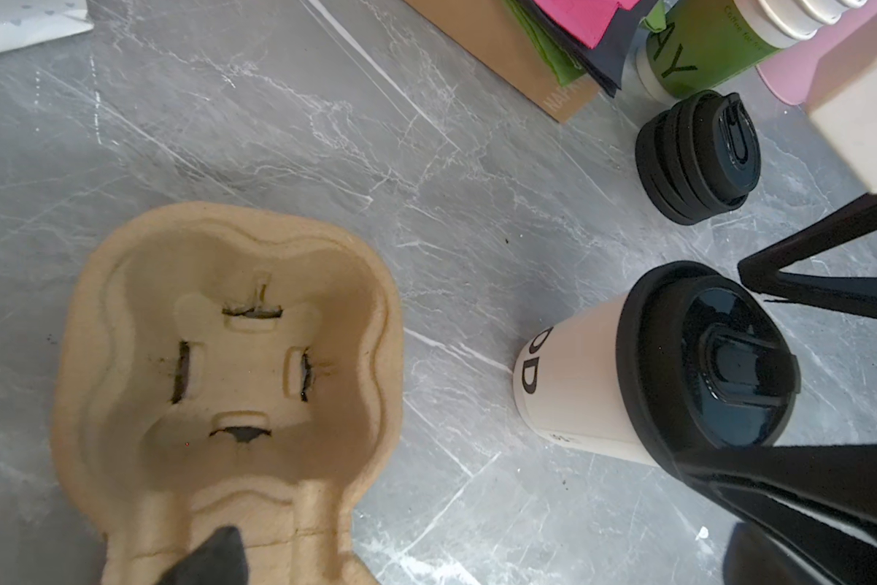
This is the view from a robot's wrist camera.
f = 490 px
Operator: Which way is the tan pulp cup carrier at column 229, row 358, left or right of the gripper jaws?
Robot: Left, judging by the image.
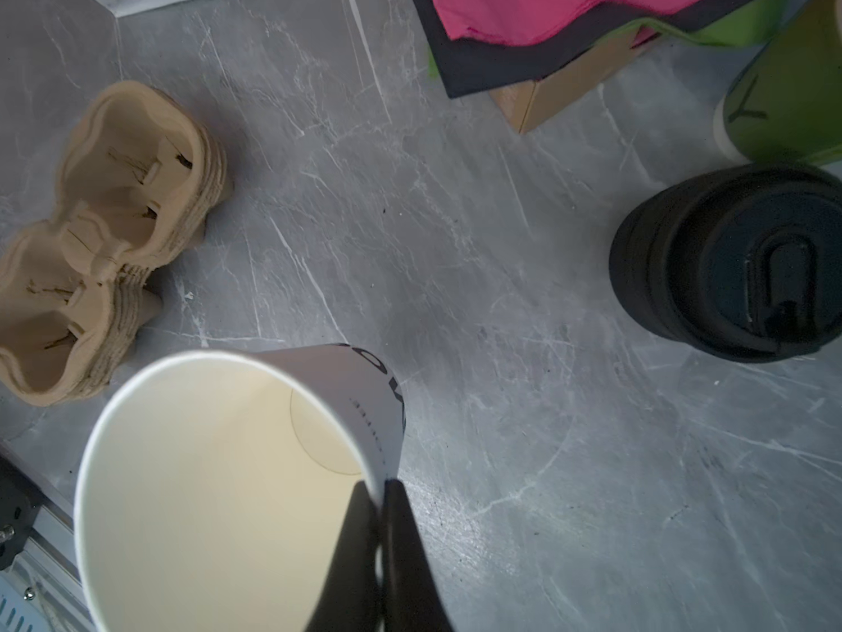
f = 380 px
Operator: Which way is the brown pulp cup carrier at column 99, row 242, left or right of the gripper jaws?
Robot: Left, judging by the image.
